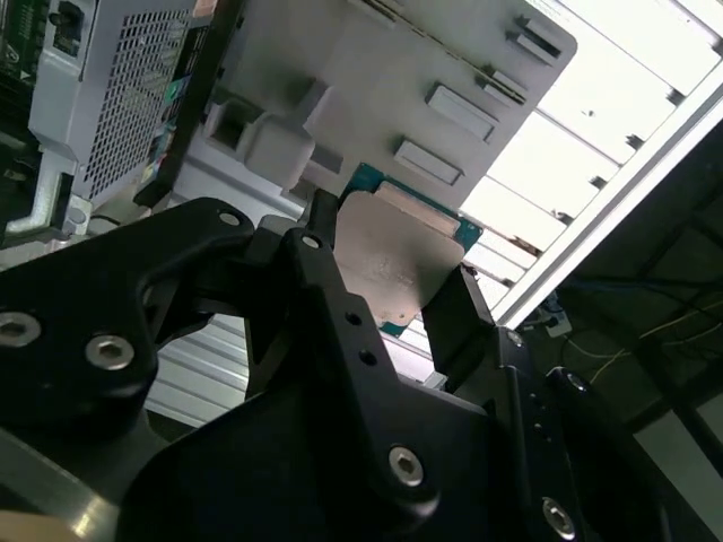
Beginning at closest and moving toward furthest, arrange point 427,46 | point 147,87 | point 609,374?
point 147,87 < point 427,46 < point 609,374

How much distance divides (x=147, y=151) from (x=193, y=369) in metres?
0.284

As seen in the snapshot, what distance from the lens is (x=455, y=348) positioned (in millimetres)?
131

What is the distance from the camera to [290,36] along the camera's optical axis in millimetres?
322

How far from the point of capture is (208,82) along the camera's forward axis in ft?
1.088

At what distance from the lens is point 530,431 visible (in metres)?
0.081

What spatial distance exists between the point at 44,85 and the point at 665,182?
4.573 feet

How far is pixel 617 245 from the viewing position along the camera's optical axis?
128.6 cm

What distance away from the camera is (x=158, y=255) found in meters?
0.082

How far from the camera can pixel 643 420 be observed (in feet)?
5.493

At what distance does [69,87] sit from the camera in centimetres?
18.9

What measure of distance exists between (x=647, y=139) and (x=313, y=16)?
10.94 inches

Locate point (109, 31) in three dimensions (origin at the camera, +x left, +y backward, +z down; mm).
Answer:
(108, -190, -102)

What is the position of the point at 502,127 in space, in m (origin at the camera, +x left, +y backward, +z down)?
(-0.111, -0.347, -0.110)

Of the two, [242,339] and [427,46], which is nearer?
[427,46]

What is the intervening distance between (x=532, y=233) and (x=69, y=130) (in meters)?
0.354

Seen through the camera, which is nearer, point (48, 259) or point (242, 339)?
point (48, 259)

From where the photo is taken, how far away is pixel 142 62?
239 millimetres

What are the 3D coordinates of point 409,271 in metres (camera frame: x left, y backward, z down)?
(-0.016, -0.145, 0.001)

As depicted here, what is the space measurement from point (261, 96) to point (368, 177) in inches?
9.82

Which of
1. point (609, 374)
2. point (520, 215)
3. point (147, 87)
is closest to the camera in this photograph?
point (147, 87)

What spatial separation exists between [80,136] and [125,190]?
0.369ft

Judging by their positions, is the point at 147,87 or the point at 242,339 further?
the point at 242,339
